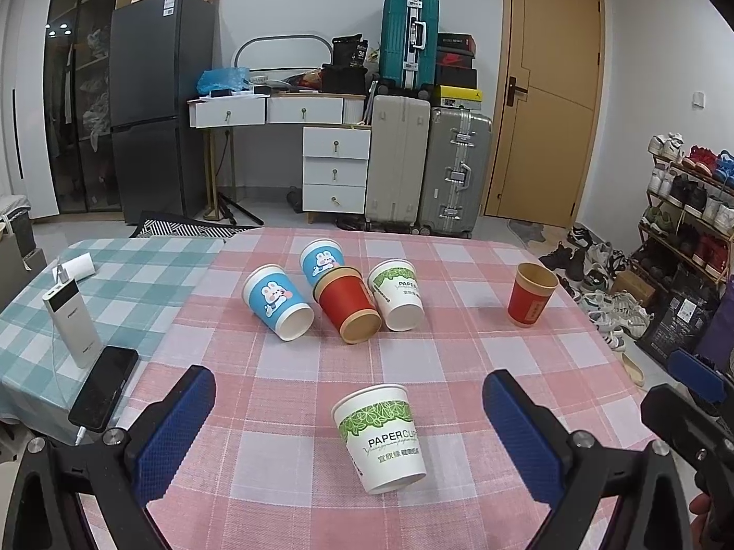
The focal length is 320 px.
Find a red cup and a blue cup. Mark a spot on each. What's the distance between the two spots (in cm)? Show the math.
Red cup: pixel (534, 286), depth ≈ 42.1 cm
Blue cup: pixel (271, 294), depth ≈ 40.6 cm
Difference in the image plane ≈ 37.7 cm
Depth difference = 42.1 - 40.6 = 1.5 cm
Total distance = √(difference in the image plane² + depth difference²) = √(37.7² + 1.5²) = 37.7 cm
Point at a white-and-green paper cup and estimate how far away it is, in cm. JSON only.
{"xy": [375, 423], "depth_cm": 24.9}
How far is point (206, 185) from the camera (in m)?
2.031
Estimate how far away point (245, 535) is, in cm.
19.9
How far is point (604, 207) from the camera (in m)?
2.253
